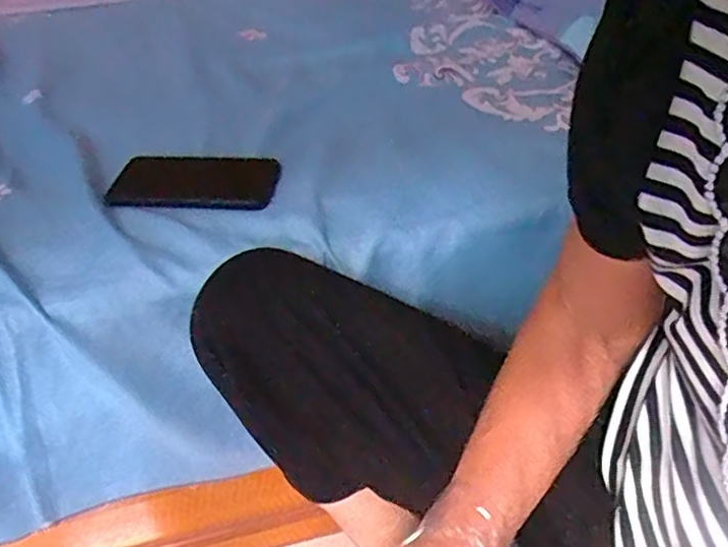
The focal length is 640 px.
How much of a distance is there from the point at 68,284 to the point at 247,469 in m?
0.245

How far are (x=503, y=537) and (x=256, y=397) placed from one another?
204mm

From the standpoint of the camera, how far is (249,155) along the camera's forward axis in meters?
0.617

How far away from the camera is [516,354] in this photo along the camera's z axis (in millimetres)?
426

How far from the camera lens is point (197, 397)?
53.9cm

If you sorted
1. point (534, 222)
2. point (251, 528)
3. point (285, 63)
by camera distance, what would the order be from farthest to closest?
1. point (285, 63)
2. point (251, 528)
3. point (534, 222)

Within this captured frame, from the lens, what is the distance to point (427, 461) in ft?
1.650

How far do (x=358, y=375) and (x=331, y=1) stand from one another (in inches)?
29.32

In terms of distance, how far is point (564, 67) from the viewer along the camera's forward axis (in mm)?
727

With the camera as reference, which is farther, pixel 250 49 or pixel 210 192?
pixel 250 49

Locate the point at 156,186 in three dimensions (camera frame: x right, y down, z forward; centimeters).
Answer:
(-19.1, -8.0, 57.5)

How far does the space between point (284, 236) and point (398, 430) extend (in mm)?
183

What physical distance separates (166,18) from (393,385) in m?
0.767

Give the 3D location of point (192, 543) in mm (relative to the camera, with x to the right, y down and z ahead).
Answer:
(-185, 291, 675)

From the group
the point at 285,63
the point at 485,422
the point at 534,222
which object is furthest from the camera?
the point at 285,63

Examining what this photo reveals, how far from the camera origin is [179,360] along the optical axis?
1.715 ft

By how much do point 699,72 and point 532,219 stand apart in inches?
12.42

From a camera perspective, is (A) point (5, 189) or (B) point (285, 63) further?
(B) point (285, 63)

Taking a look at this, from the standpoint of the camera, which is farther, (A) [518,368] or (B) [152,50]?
(B) [152,50]

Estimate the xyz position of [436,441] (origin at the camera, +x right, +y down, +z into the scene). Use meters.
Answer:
(0.056, 0.133, 0.508)

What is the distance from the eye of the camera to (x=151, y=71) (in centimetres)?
94.8

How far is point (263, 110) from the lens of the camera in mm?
677

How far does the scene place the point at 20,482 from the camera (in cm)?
51.9
